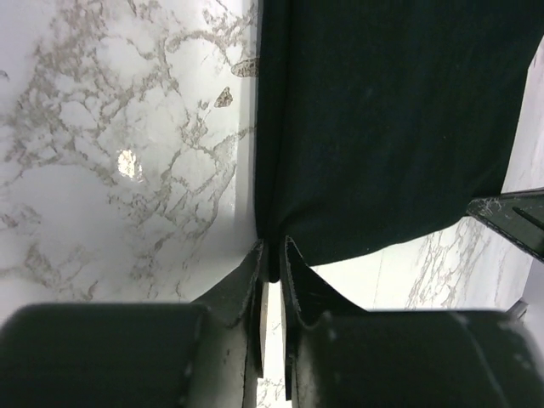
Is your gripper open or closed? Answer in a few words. Nearly closed, pinching something
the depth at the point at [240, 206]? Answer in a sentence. Looking through the camera, the point at [240, 206] is about 141 millimeters away.
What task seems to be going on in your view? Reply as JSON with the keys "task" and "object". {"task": "folding or spreading out cloth", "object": "dark fabric"}
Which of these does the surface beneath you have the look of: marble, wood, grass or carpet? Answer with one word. Marble
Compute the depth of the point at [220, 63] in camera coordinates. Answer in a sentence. By my estimate, the point at [220, 63] is 120 millimeters from the camera.
